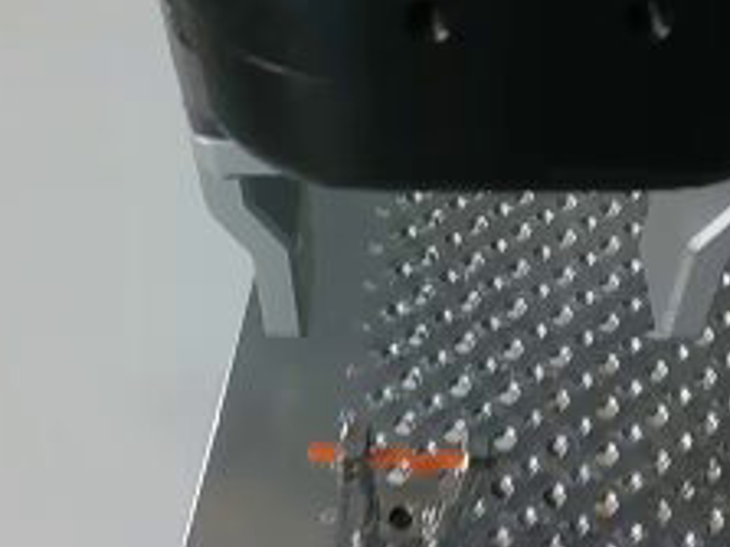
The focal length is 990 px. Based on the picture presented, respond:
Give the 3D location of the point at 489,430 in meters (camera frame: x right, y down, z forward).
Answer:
(0.049, 0.062, 0.389)

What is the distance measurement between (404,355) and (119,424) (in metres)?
0.12

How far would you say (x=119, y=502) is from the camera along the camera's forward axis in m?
0.37

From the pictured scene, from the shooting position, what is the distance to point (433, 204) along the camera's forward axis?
44.7 centimetres

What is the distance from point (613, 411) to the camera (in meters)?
0.40

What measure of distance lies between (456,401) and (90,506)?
0.471ft

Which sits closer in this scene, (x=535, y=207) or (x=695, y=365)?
(x=695, y=365)

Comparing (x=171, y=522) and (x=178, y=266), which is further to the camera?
(x=178, y=266)

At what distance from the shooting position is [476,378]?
40.2cm

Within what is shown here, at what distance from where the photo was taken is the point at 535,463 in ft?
1.26

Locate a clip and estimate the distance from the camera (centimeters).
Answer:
(387, 463), 21.1 centimeters

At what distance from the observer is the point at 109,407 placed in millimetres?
394

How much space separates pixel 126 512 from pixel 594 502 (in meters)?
0.17

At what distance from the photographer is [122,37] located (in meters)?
0.52

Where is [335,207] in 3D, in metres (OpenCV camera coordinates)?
(-0.013, -0.029, 0.445)

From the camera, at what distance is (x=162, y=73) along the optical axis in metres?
0.50

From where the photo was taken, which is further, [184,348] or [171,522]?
[184,348]

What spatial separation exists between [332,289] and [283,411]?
58mm
